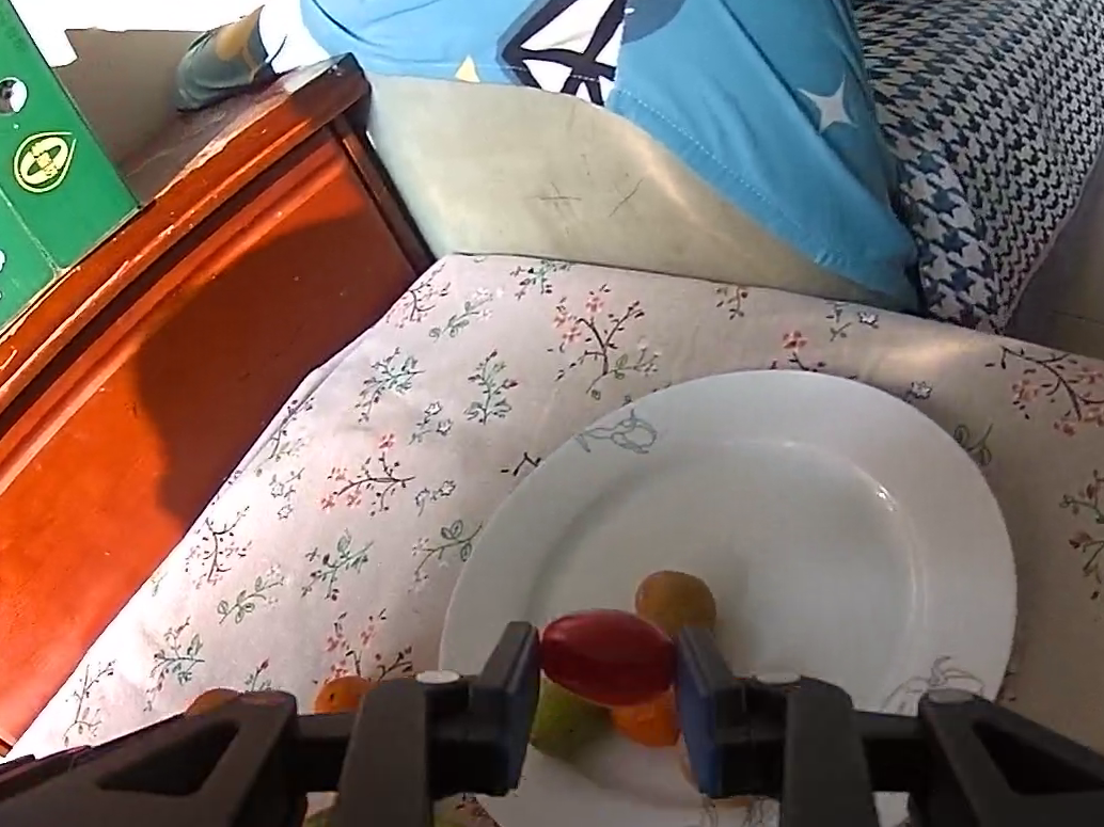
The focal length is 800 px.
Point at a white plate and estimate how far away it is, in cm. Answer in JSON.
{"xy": [847, 540], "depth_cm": 27.0}
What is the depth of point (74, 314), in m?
0.359
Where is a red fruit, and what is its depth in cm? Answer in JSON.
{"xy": [603, 655], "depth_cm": 13.5}
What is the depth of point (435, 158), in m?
0.466
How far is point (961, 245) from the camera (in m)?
0.388
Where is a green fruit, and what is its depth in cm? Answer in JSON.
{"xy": [568, 724], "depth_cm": 24.2}
